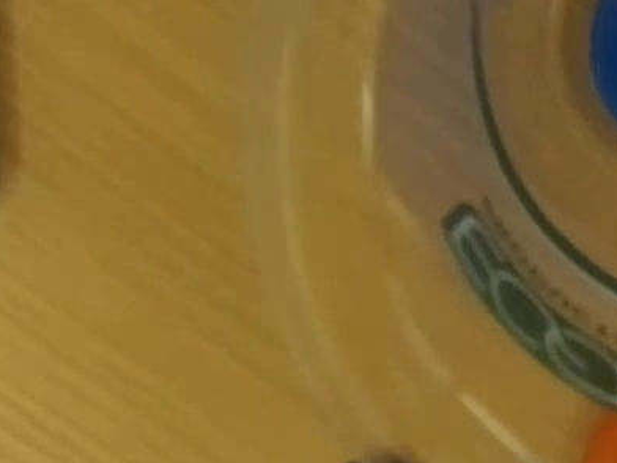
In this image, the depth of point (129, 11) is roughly 21.4 cm.
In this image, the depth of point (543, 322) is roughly 21.0 cm.
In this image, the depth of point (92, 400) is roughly 23.8 cm.
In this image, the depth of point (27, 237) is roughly 23.1 cm.
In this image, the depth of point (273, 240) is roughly 21.9 cm.
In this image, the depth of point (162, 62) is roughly 21.5 cm.
